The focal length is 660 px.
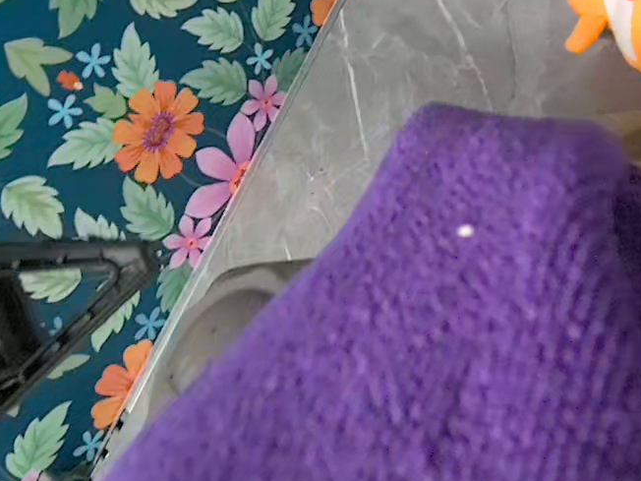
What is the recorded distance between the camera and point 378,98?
674mm

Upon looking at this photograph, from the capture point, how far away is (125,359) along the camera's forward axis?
0.825 meters

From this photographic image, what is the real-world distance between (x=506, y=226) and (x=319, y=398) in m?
0.022

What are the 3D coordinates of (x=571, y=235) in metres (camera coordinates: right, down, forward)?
(0.022, 0.000, 0.055)

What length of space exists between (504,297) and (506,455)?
0.012 m

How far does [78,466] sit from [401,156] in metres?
0.839

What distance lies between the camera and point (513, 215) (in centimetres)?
5.9

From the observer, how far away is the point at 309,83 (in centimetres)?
75.1

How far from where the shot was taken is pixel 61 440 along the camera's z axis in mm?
809

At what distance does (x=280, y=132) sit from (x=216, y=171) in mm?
112

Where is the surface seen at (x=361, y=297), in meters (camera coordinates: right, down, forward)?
(0.004, 0.005, 0.061)

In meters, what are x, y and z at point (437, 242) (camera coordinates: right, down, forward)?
(0.011, 0.000, 0.061)

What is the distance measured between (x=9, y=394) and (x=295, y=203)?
416 mm

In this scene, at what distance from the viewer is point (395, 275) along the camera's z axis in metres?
0.061

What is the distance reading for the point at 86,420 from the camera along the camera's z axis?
820mm

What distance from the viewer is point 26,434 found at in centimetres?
78.2

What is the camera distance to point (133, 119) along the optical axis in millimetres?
745
